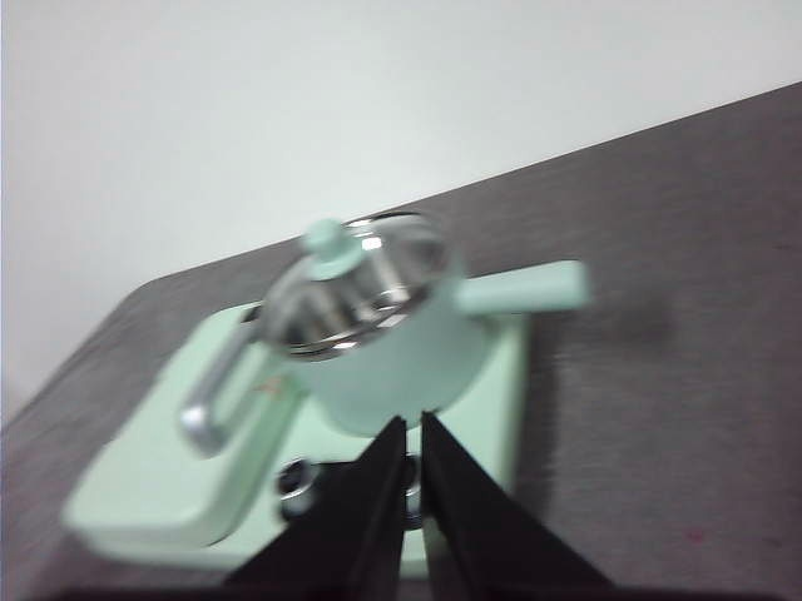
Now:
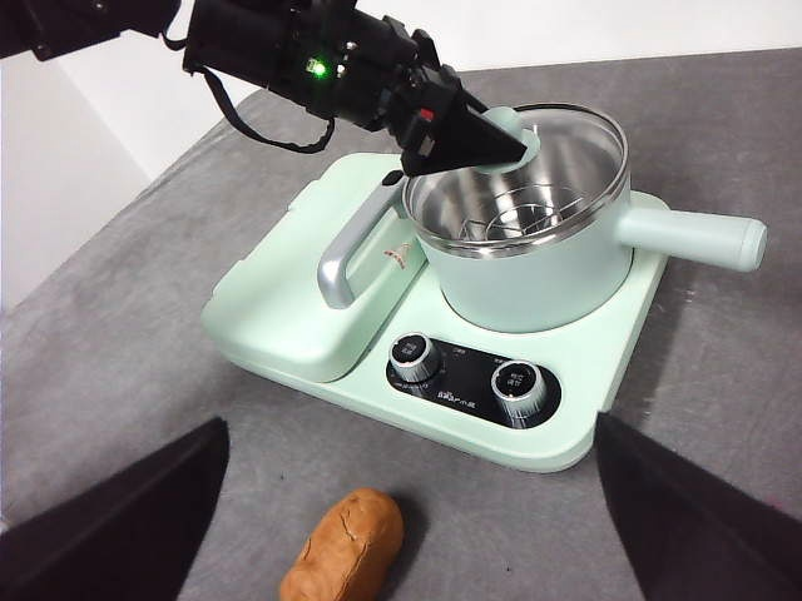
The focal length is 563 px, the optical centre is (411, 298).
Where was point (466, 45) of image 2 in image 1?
[325, 205]
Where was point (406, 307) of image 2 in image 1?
[290, 441]
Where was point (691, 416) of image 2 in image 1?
[591, 469]
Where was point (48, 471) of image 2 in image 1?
out of view
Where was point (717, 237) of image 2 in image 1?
[544, 282]
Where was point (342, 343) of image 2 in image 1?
[219, 494]
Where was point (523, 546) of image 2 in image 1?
out of view
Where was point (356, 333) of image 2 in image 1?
[234, 479]
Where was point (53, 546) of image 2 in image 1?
on the gripper
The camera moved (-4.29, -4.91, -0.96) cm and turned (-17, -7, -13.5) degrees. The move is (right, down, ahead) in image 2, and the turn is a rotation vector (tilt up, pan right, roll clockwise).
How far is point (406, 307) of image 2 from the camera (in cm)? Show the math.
In image 1: (290, 441)
Lens distortion: small
Corrected for the turn = (290, 441) rotated by (17, 7, 13.5) degrees = (353, 248)
Parallax in y = 248 - 307 = -59 px
Pixels from centre = 248 - 298 = -50 px
Depth = (focal length * move down - pixels from centre * move ahead) / parallax = (563 * (-4.91) - (-50) * (-0.96)) / (-59) = (-2764.33 - 48) / (-59) = -2812.33 / (-59) = 47.7 cm
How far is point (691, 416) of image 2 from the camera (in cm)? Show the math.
In image 1: (591, 469)
Lens distortion: small
Corrected for the turn = (591, 469) rotated by (17, 7, 13.5) degrees = (632, 346)
Parallax in y = 346 - 416 = -70 px
Pixels from centre = 346 - 298 = 48 px
Depth = (focal length * move down - pixels from centre * move ahead) / parallax = (563 * (-4.91) - 48 * (-0.96)) / (-70) = (-2764.33 - (-46.08)) / (-70) = -2718.25 / (-70) = 38.8 cm
